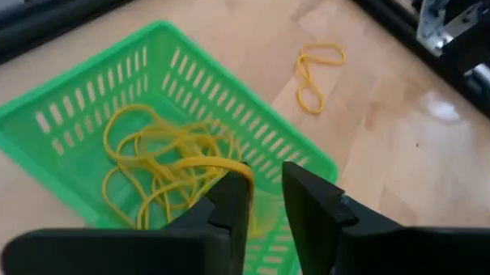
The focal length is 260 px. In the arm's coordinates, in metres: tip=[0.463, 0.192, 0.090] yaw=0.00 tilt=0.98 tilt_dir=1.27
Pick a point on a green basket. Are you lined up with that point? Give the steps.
Green basket: at (64, 116)
Going straight down, the gripper lands at: (202, 222)
Error right in the picture ≈ -0.090 m
Error up in the picture ≈ 0.036 m
Picture right, in the arm's axes = (cos(yaw), sin(yaw)) = (cos(0.00), sin(0.00)) = (1.000, 0.000)
Picture up, in the arm's axes = (-sin(yaw), cos(yaw)) = (0.000, 1.000)
Move = error right * picture right + error up * picture up = -0.090 * (1.000, 0.000) + 0.036 * (0.000, 1.000) = (-0.090, 0.036) m
New position = tip + move = (0.463, 0.192) + (-0.090, 0.036) = (0.373, 0.228) m
Length of the move = sqrt((-0.090)^2 + 0.036^2) = 0.097 m
Lined up (within 0.02 m)? 0.097 >= 0.02, so no
